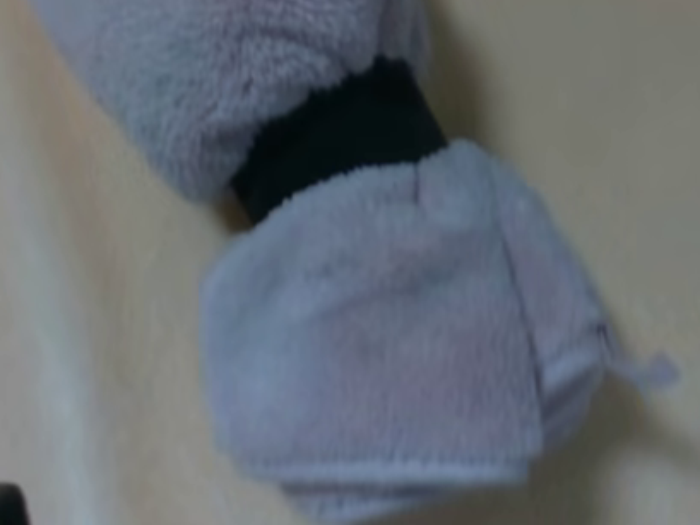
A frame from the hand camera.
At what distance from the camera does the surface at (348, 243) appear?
around 22.4 cm
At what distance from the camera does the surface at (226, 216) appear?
around 30.1 cm
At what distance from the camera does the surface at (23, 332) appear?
around 29.6 cm
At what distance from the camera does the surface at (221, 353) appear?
around 24.7 cm
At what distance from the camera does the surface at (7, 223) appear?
around 29.8 cm
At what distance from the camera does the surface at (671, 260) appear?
around 30.5 cm
